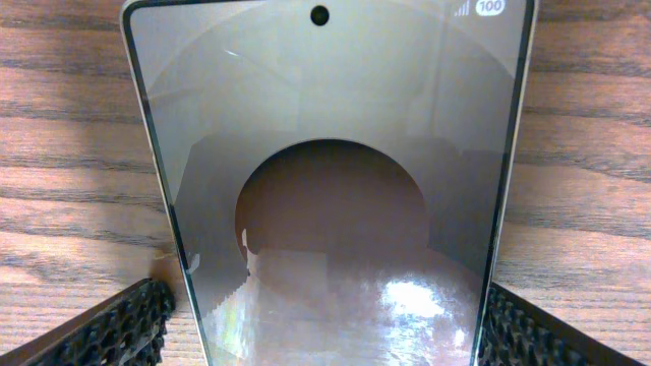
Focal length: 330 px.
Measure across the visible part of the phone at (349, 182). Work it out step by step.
True span ~ 8.1 cm
Edge pixels: (160, 182), (508, 182)
Span in the image = 508 - 160 = 348 px
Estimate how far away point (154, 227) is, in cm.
9.0
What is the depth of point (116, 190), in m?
0.086
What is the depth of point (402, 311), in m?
0.087
